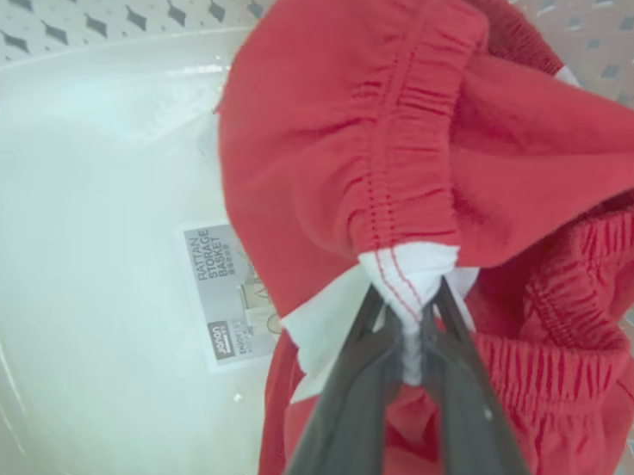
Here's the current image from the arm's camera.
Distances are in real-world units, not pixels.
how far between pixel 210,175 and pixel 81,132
roughly 5.8 cm
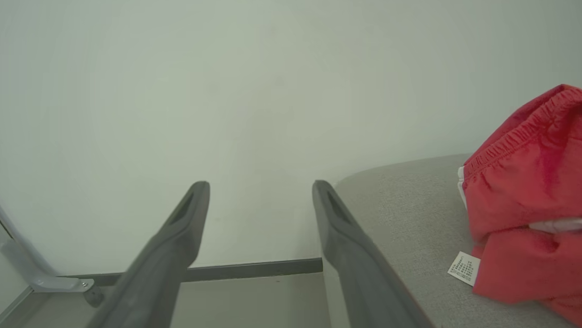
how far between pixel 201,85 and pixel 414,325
roughly 53.2 cm
